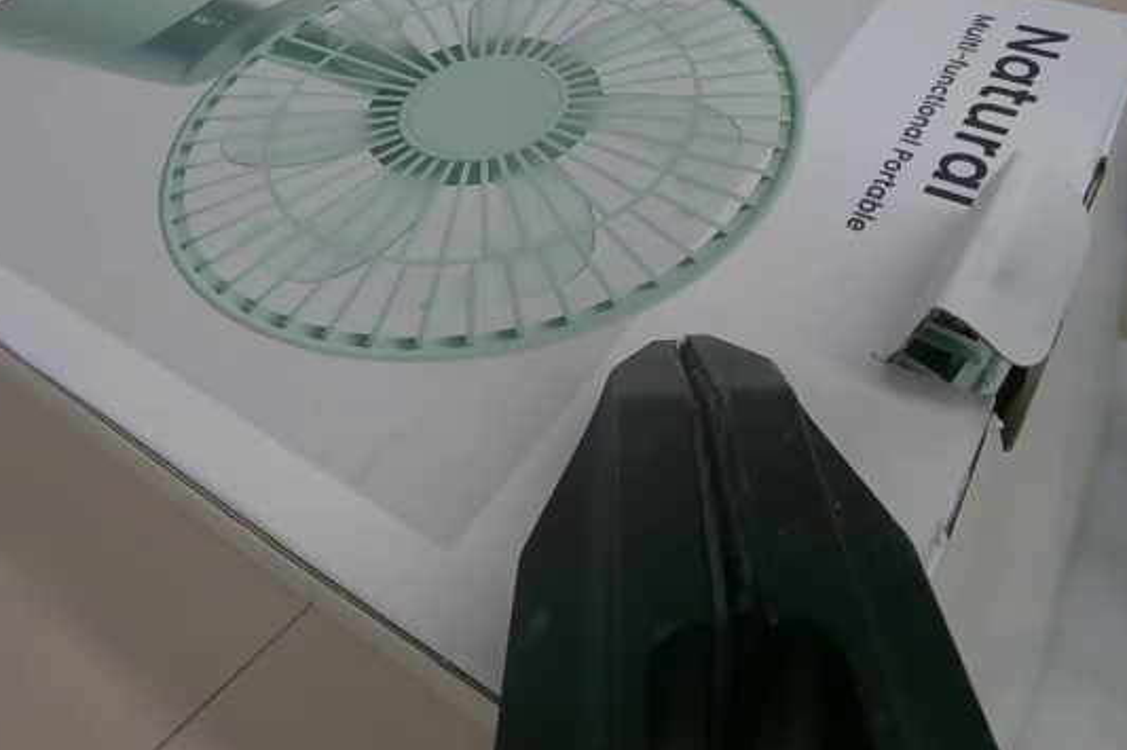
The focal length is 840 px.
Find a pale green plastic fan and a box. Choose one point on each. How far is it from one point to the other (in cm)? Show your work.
Pale green plastic fan: pixel (481, 157), depth ≈ 13.7 cm
Box: pixel (358, 155), depth ≈ 14.0 cm
Offset across the image ≈ 2.1 cm
Depth offset = 14.0 - 13.7 = 0.3 cm
Straight-line distance = √(offset across the image² + depth offset²) = √(2.1² + 0.3²) = 2.1 cm
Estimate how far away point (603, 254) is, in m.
0.121
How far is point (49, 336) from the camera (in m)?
0.119
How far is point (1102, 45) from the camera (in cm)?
14.0
